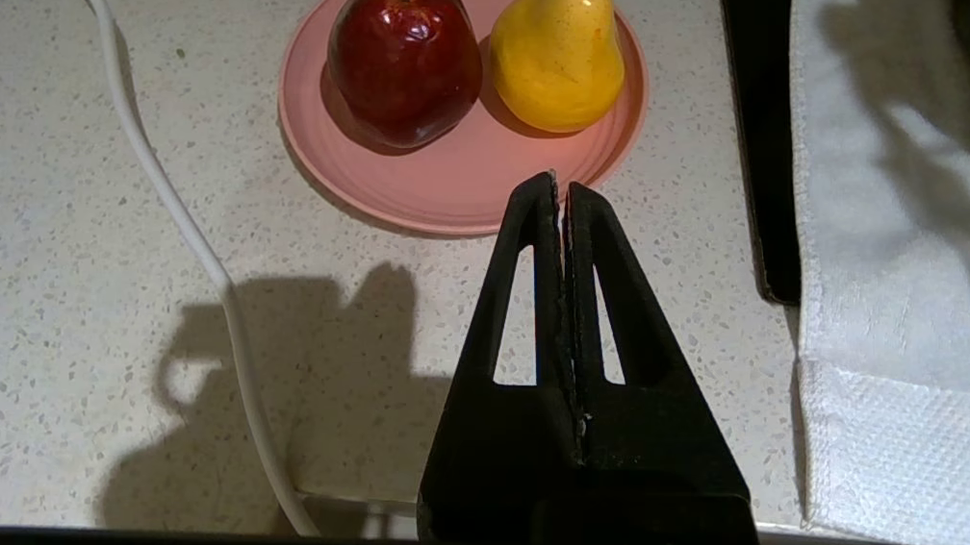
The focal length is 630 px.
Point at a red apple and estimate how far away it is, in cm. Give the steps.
Position in the image: (402, 53)
Endpoints: (333, 86), (471, 26)
Apparent size = √((471 − 333)² + (86 − 26)²) = 150 px
Physical size ≈ 7.0 cm
Distance = focal length × physical size ÷ apparent size = 630 × 7.0 ÷ 150 = 29.4 cm
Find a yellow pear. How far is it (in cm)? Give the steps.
Position in the image: (556, 53)
Endpoints: (490, 54), (619, 47)
Apparent size = √((619 − 490)² + (54 − 47)²) = 129 px
Physical size ≈ 6.4 cm
Distance = focal length × physical size ÷ apparent size = 630 × 6.4 ÷ 129 = 31.3 cm
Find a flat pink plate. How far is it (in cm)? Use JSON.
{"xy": [451, 187], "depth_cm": 32.6}
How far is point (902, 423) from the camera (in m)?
0.278
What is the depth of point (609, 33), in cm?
29.1
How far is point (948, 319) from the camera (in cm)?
29.8
